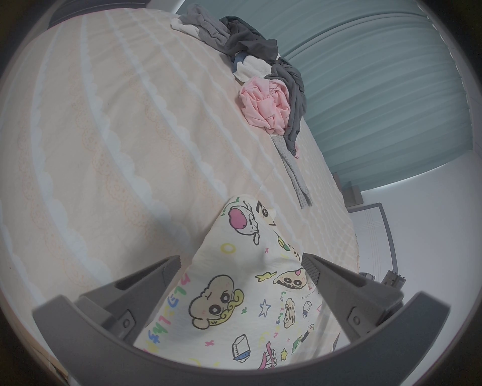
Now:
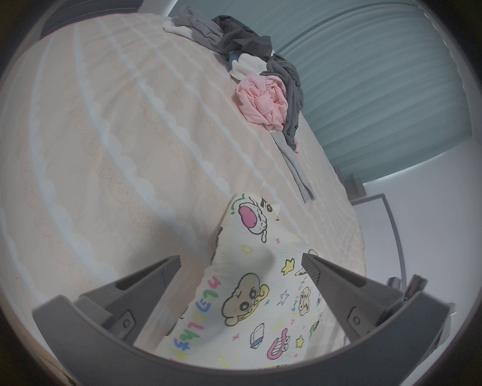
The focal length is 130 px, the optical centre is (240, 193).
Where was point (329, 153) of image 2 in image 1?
[329, 160]
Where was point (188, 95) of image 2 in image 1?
[191, 95]
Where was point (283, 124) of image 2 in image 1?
[284, 128]
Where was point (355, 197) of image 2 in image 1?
[352, 205]
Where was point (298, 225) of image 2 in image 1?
[293, 231]
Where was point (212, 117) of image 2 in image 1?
[214, 118]
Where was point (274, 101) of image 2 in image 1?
[277, 105]
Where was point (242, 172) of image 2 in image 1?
[240, 174]
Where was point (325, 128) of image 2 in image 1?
[326, 134]
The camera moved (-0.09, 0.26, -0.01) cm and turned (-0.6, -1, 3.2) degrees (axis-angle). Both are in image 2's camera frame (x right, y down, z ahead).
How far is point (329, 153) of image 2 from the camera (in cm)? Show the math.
Match in image 1: (329, 160)
Lens distortion: too large to triangulate
Depth ≈ 127.0 cm
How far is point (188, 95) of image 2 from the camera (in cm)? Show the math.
Match in image 1: (191, 95)
Lens distortion: too large to triangulate
Depth ≈ 17.4 cm
